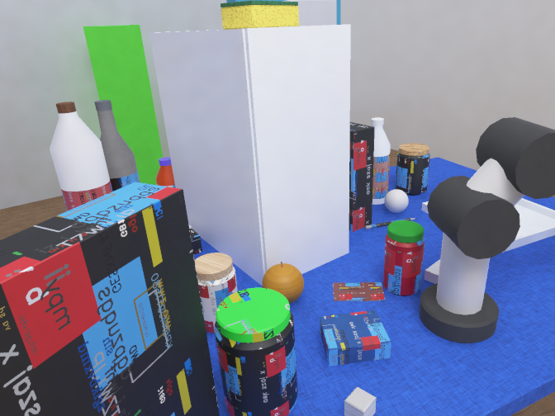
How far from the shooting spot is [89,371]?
0.305 metres

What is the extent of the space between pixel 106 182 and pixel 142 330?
1.831 ft

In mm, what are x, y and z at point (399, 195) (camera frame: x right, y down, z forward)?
(287, -30, 965)

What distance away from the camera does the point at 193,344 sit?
0.412 m

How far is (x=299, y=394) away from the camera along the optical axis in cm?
52.1

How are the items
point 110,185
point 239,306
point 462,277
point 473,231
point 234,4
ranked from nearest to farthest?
point 239,306
point 473,231
point 462,277
point 234,4
point 110,185

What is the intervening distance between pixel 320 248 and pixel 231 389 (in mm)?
363

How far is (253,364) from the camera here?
0.440 metres

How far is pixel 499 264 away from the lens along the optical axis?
757 mm

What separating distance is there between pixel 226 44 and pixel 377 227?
0.515 m

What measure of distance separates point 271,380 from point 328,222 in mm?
373

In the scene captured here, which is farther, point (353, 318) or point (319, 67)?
point (319, 67)

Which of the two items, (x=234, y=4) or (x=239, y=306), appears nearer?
(x=239, y=306)

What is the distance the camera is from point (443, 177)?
1197 millimetres

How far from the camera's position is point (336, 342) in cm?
55.8

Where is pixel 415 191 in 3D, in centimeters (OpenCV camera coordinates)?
(36.5, -4.2, 107.8)

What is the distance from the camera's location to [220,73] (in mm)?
658
